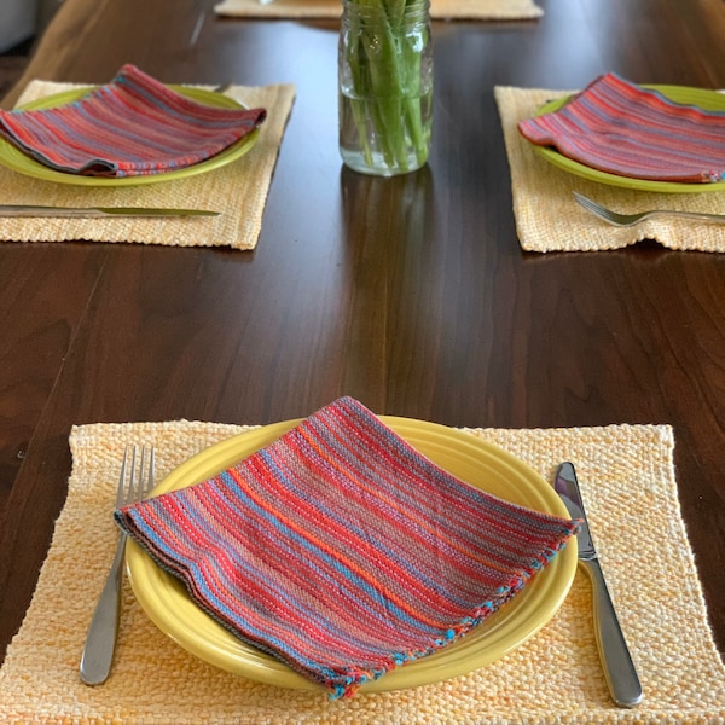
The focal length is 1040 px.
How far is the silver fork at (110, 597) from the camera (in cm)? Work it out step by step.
Opposite edges: (144, 445), (93, 686)
Actual span across the line of sight ≈ 14.6 cm
Span in the image = √((144 − 93)² + (686 − 445)²) = 246 px
Depth = focal length × actual span ÷ span in the image = 1040 × 14.6 ÷ 246 = 61.7 cm
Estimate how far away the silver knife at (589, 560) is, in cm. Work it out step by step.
Opposite edges: (558, 465), (632, 708)
Actual span across the line of sight ≈ 14.8 cm
Span in the image = √((632 − 558)² + (708 − 465)²) = 254 px
Depth = focal length × actual span ÷ span in the image = 1040 × 14.8 ÷ 254 = 60.6 cm
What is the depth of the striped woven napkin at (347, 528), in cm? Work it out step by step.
Opposite edges: (126, 545), (576, 545)
Actual span across the line of sight ≈ 26.9 cm
Span in the image = 576 − 126 = 450 px
Depth = focal length × actual span ÷ span in the image = 1040 × 26.9 ÷ 450 = 62.2 cm
